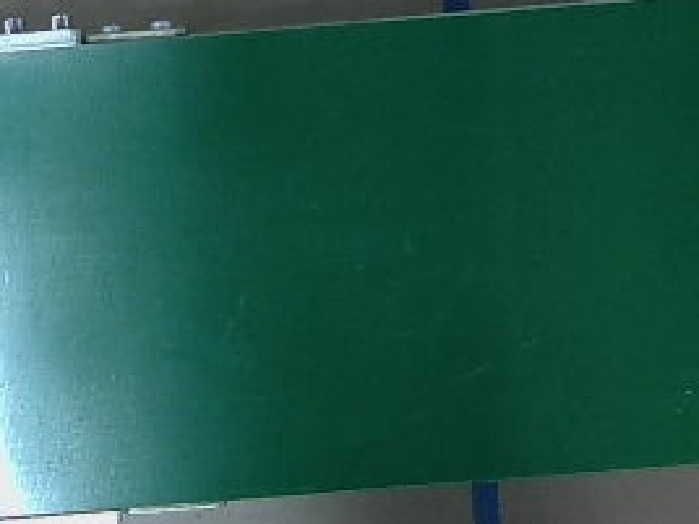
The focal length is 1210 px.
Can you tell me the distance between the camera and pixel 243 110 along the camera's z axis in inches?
14.88

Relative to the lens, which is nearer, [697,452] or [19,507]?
[19,507]

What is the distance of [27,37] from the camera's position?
0.36 metres

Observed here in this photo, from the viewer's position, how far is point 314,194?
1.266 feet

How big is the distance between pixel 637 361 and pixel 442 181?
0.283ft

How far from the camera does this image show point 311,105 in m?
0.38

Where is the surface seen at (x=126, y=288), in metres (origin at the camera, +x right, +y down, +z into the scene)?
(-0.071, 0.009, 0.383)

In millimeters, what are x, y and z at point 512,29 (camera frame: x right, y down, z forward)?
(51, -73, 385)

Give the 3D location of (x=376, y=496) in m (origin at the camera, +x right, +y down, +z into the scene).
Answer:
(0.010, 0.090, 0.478)

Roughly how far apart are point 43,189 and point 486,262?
143mm

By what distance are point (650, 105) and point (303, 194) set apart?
0.369ft

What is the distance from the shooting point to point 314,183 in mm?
385

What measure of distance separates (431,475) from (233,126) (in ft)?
0.43

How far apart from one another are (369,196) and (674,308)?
0.10 m

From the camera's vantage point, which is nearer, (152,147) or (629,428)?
(152,147)

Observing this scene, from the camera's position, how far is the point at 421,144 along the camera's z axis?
1.272 feet

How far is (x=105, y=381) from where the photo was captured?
1.268 ft

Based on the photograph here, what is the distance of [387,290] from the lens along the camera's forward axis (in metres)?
0.39

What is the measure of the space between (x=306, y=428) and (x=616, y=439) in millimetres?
100

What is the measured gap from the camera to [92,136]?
14.67 inches
